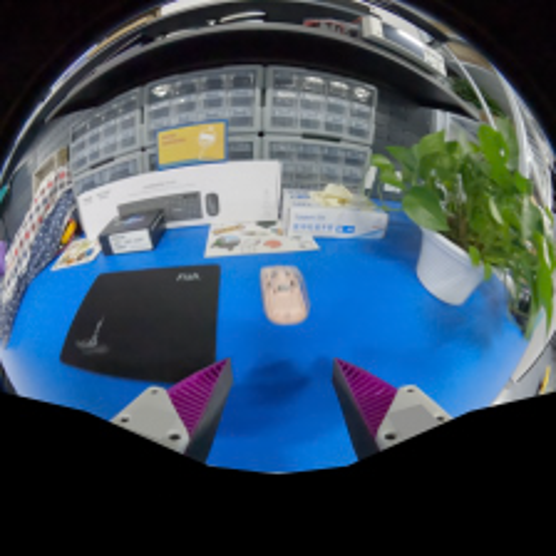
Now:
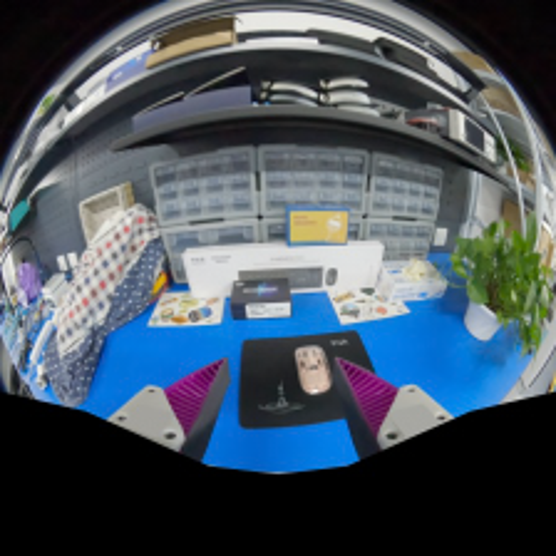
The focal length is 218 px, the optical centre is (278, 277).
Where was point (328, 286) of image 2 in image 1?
[211, 217]
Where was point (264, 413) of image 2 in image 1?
[77, 350]
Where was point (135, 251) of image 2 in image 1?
[53, 203]
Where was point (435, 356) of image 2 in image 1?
[346, 312]
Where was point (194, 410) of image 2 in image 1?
on the gripper
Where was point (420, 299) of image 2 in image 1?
[343, 235]
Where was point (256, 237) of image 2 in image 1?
[140, 169]
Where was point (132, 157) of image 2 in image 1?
[71, 125]
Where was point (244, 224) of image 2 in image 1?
[129, 159]
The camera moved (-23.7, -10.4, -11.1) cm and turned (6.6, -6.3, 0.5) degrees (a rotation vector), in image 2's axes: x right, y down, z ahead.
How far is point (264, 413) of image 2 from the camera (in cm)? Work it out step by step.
Same point in image 1: (77, 350)
Lens distortion: too large to triangulate
Estimated depth ≈ 31.3 cm
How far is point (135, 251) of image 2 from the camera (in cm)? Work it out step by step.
Same point in image 1: (53, 203)
Lens distortion: too large to triangulate
Estimated depth ≈ 53.5 cm
